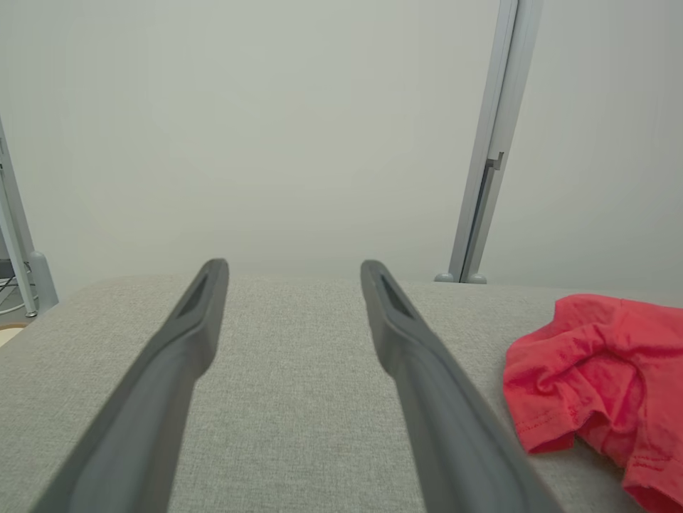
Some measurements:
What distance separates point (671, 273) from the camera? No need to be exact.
about 80 cm
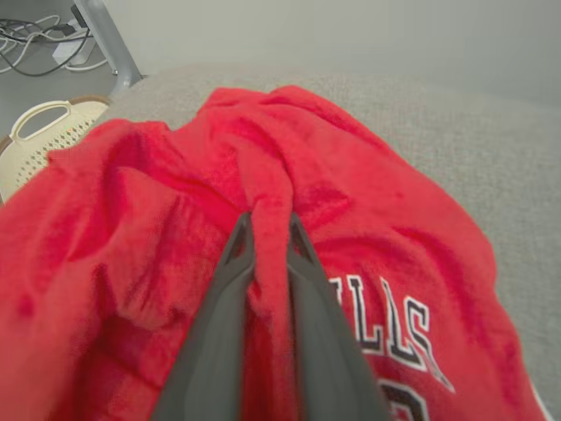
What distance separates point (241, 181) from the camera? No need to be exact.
about 12 cm
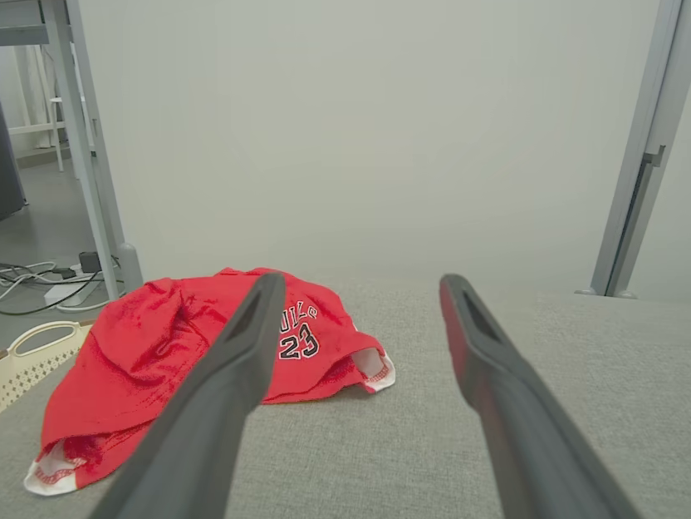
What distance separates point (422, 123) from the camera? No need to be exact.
about 68 cm
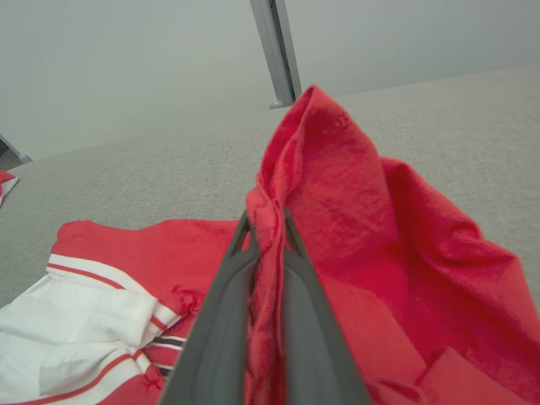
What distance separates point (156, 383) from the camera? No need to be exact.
about 15 cm
